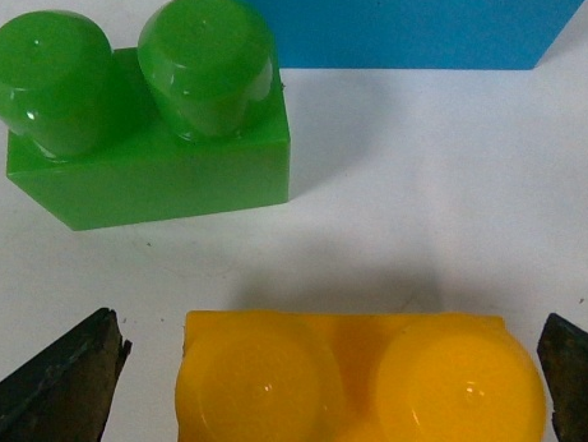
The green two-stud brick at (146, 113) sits 11.1 centimeters from the camera.
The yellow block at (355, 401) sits 9.0 centimeters from the camera.
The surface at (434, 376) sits 7.7 centimeters from the camera.
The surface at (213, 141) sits 11.1 centimeters from the camera.
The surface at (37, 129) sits 9.9 centimeters from the camera.
